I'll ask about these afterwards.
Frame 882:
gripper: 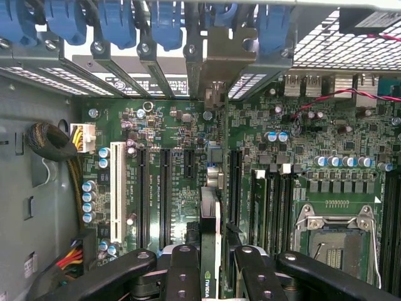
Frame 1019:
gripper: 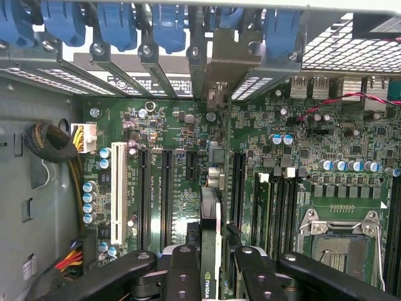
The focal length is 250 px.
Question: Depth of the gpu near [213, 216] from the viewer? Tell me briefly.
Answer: The camera is 131 mm from the gpu near [213, 216].

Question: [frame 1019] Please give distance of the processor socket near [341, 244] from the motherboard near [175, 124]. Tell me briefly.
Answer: I get 183 mm.

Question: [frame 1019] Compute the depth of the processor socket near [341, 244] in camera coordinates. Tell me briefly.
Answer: The camera is 221 mm from the processor socket near [341, 244].

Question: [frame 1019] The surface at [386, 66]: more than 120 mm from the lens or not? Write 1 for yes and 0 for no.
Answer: 1

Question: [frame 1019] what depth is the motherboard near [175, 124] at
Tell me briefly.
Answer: About 213 mm from the camera.

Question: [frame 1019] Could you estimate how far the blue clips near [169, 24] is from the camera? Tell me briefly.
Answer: 88 mm from the camera.

